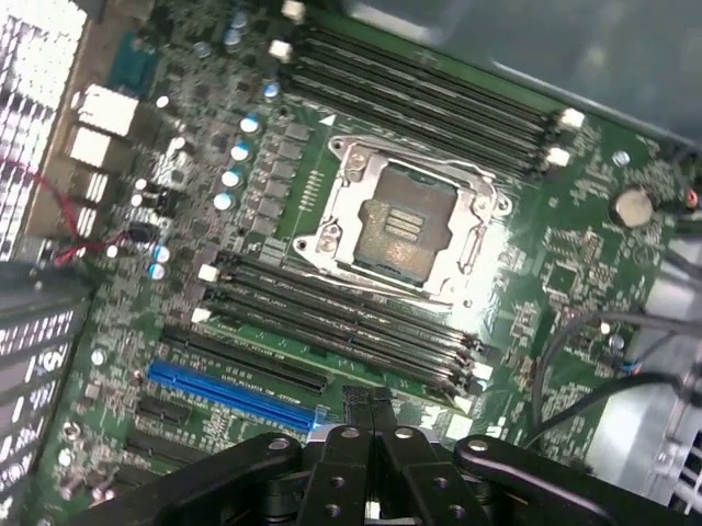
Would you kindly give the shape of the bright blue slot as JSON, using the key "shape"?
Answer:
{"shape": "long thin rectangle"}
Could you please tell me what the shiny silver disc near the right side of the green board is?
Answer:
A coin cell battery
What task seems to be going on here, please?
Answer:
Computer hardware assembly or repair
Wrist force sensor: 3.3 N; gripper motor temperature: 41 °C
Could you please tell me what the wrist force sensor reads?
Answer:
The wrist force sensor reads 3.3 N.
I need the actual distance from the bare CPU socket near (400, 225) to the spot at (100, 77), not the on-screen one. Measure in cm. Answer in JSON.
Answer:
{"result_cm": 16.1}
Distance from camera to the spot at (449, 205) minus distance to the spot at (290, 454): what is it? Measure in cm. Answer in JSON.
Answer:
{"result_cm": 13.1}
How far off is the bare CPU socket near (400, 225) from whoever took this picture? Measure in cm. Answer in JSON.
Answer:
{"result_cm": 22.8}
